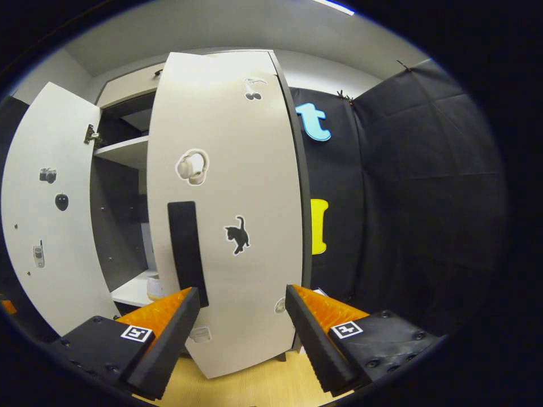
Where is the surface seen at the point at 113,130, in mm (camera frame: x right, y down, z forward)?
(-465, -267, 349)

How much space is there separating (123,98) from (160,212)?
415mm

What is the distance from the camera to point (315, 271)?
86.5 centimetres

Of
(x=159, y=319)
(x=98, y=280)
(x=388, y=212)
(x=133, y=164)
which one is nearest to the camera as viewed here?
(x=159, y=319)

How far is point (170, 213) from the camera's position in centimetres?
23.6

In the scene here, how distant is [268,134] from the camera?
313 mm

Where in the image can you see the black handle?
[186,248]

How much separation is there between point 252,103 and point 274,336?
0.570 metres

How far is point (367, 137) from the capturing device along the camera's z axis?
939 mm

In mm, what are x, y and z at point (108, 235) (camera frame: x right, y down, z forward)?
(-437, 99, 333)

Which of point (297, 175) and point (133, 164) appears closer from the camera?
point (297, 175)

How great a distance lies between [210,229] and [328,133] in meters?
0.957

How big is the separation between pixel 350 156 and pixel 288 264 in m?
0.910

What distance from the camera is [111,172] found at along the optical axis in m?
0.368

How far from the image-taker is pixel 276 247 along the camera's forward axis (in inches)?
12.13

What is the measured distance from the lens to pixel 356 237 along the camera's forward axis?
941mm

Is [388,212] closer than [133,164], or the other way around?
[133,164]

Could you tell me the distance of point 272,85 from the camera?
1.085ft
